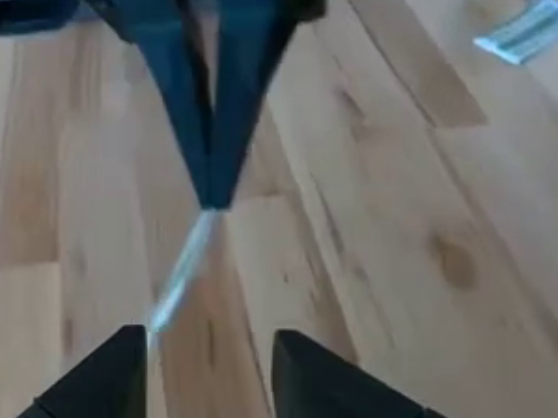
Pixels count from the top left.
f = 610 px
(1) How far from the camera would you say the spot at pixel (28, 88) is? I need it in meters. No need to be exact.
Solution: 0.38
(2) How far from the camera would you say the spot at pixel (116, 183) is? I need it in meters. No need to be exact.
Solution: 0.33
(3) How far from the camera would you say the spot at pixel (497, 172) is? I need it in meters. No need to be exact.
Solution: 0.38
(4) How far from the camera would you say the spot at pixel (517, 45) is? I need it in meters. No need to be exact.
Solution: 0.47
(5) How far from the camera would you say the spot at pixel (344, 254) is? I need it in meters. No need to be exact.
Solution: 0.32
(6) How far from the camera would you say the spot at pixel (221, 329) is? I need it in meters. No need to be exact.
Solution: 0.28
